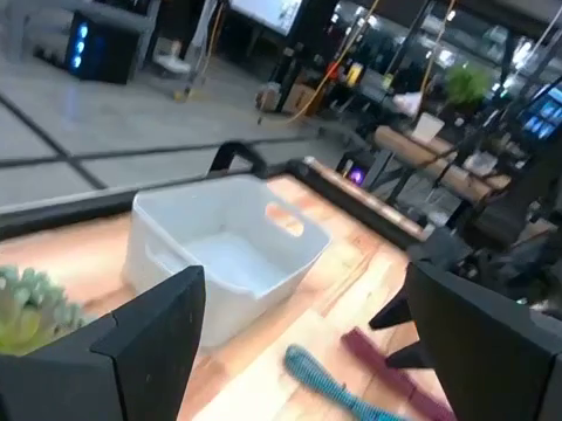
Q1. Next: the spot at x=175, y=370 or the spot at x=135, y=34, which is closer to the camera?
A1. The spot at x=175, y=370.

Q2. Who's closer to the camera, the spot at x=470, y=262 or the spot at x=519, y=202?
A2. The spot at x=470, y=262.

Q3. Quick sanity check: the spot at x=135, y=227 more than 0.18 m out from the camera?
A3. Yes.

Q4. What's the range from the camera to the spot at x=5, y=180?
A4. 1.620 m.

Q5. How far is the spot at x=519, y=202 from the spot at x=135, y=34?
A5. 3.257 m.

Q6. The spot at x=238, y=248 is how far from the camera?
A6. 0.475 m.

